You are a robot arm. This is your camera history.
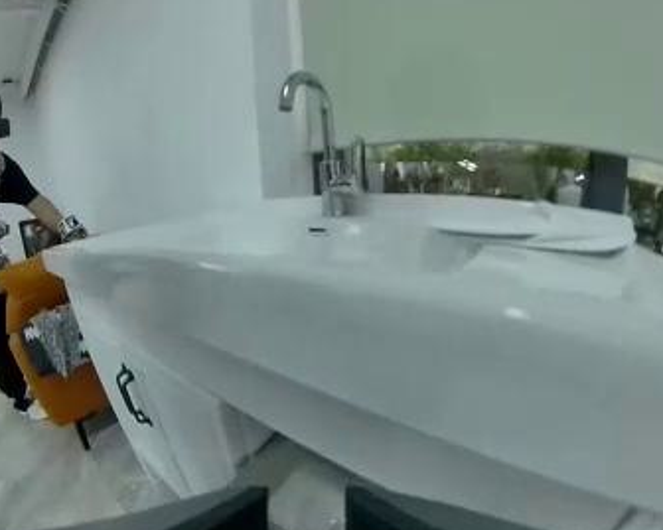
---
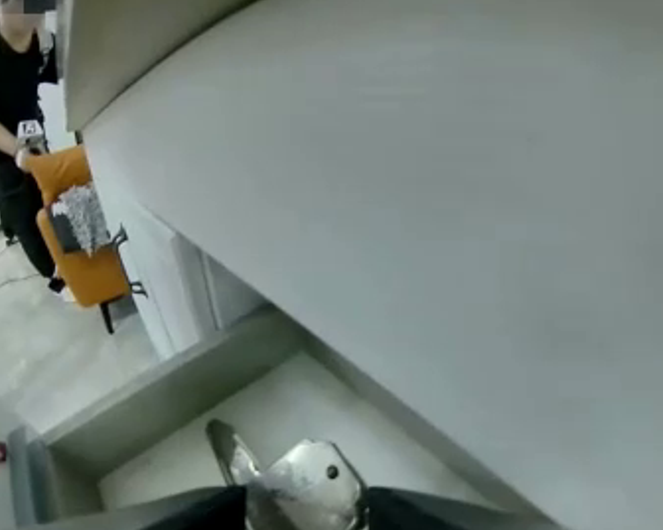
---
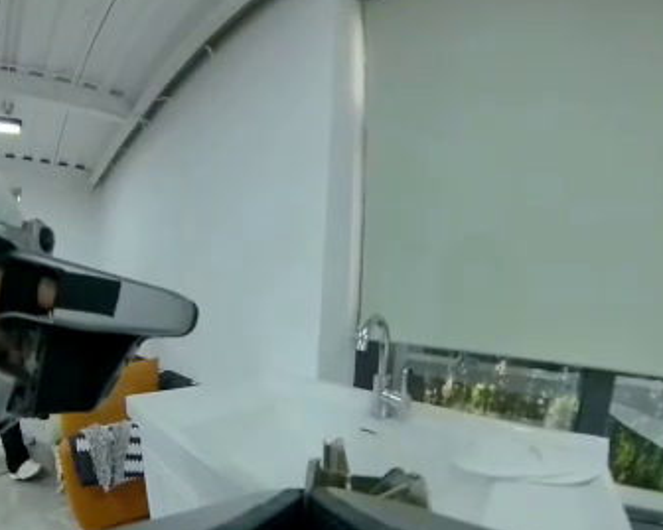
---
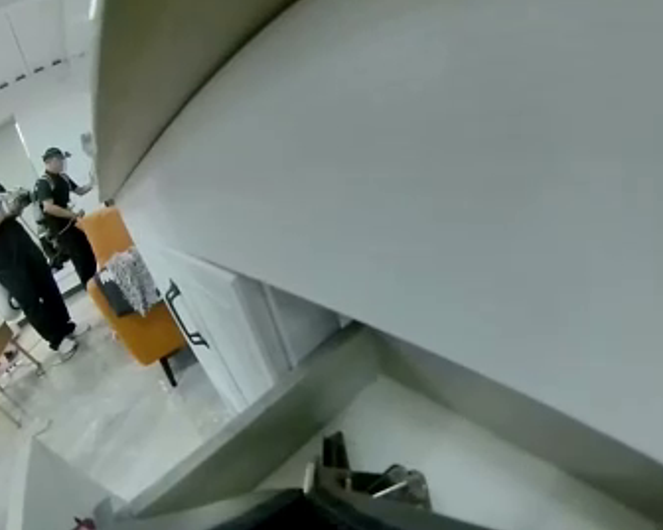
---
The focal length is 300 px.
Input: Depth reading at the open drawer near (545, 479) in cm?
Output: 12.8
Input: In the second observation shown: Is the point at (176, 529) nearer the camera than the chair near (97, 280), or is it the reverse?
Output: point at (176, 529)
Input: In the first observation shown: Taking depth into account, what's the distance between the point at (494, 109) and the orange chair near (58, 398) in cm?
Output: 148.2
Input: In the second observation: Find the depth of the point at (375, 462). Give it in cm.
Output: 16.7
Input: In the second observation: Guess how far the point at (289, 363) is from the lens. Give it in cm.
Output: 23.8
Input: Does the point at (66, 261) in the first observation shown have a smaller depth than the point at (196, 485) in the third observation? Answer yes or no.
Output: Yes.
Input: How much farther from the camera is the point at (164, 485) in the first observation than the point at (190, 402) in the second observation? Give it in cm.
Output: 50.3
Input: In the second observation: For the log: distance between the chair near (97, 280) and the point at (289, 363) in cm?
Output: 100.5
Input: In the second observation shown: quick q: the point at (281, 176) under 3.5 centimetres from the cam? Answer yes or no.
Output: No.
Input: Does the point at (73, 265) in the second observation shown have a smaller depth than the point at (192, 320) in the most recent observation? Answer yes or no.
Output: No.
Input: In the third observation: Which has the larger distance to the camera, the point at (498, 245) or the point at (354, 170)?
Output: point at (354, 170)
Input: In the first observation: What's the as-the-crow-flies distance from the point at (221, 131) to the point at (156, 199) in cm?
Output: 50.7
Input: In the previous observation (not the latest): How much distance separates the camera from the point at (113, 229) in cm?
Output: 262.9
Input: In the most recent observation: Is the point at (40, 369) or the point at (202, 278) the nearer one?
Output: point at (202, 278)
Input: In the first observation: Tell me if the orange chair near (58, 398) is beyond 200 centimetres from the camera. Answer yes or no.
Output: No.
